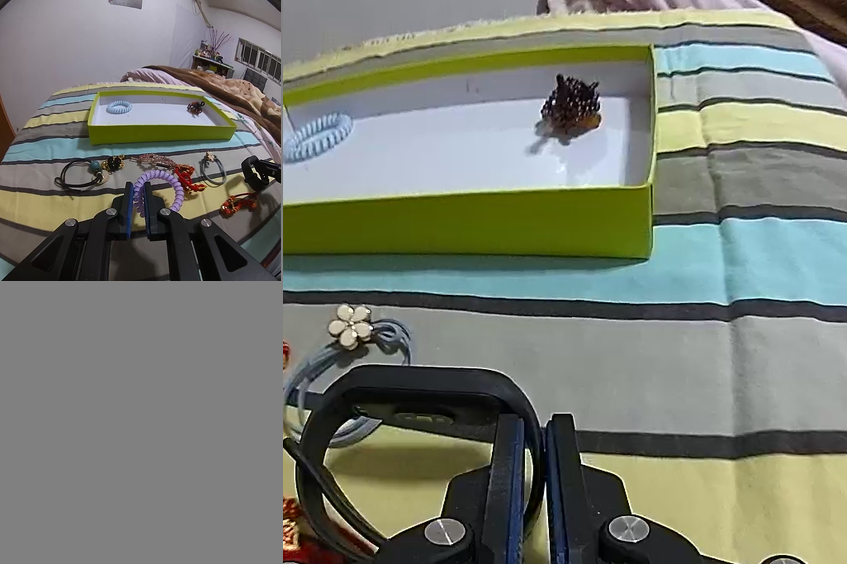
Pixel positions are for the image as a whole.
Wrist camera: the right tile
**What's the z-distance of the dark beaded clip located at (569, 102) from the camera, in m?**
I'd say 0.256m.

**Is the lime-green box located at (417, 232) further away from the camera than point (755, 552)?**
Yes

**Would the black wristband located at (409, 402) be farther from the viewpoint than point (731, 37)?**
No

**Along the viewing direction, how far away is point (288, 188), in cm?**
Roughly 27.8cm.

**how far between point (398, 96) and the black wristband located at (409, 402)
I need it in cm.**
approx 26.6cm

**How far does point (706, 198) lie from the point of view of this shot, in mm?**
The camera is 220mm from point (706, 198).

